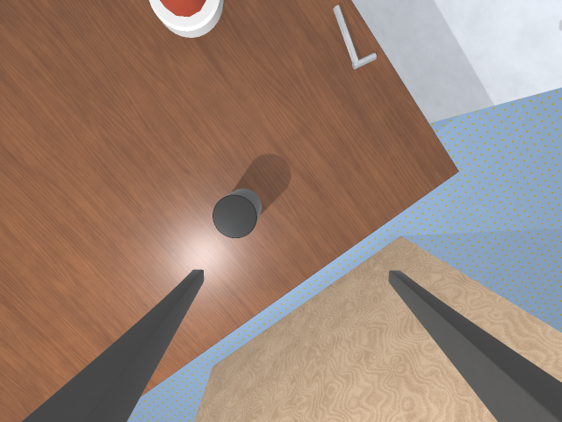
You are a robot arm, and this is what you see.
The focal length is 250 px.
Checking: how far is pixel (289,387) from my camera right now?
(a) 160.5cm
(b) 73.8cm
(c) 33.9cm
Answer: b
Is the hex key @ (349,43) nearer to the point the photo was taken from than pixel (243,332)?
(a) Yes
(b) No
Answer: a
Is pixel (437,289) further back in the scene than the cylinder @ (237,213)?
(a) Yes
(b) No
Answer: a
